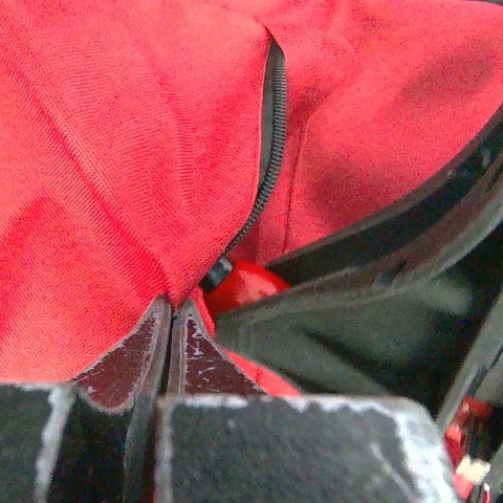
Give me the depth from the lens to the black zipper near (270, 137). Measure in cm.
15.9cm
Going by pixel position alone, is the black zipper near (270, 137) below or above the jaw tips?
above
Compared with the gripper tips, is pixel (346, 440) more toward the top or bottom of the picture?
bottom
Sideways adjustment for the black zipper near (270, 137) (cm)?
3.2cm right
